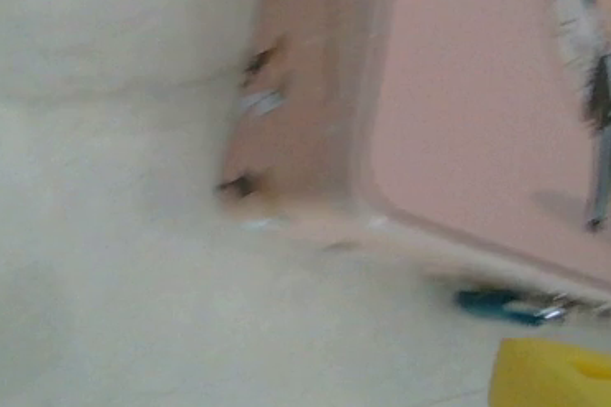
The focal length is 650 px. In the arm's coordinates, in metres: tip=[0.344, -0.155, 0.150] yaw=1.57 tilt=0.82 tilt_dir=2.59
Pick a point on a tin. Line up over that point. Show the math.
Tin: at (485, 61)
Going straight down, the gripper lands at: (28, 319)
Gap right in the picture ~ 0.108 m
Gap up in the picture ~ 0.074 m
Picture right, in the arm's axes = (cos(yaw), sin(yaw)) = (cos(1.57), sin(1.57)) = (0.001, 1.000)
Picture up, in the arm's axes = (-sin(yaw), cos(yaw)) = (-1.000, 0.001)
Move = gap right * picture right + gap up * picture up = 0.108 * (0.001, 1.000) + 0.074 * (-1.000, 0.001) = (-0.074, 0.108) m
Target = tip + move = (0.344, -0.155) + (-0.074, 0.108) = (0.270, -0.047) m
Length of the move = sqrt((-0.074)**2 + 0.108**2) = 0.131 m
Lined up before moving (within 0.02 m)? 0.131 >= 0.02, so no
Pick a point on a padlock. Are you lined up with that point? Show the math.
Padlock: at (509, 305)
Going straight down, the gripper lands at: (28, 319)
Gap right in the picture ~ 0.170 m
Gap up in the picture ~ 0.000 m
Picture right, in the arm's axes = (cos(yaw), sin(yaw)) = (cos(1.57), sin(1.57)) = (0.001, 1.000)
Picture up, in the arm's axes = (-sin(yaw), cos(yaw)) = (-1.000, 0.001)
Move = gap right * picture right + gap up * picture up = 0.170 * (0.001, 1.000) + 0.000 * (-1.000, 0.001) = (0.000, 0.170) m
Target = tip + move = (0.344, -0.155) + (0.000, 0.170) = (0.344, 0.015) m
Length of the move = sqrt(0.000**2 + 0.170**2) = 0.170 m
Lined up (within 0.02 m)? 0.170 >= 0.02, so no
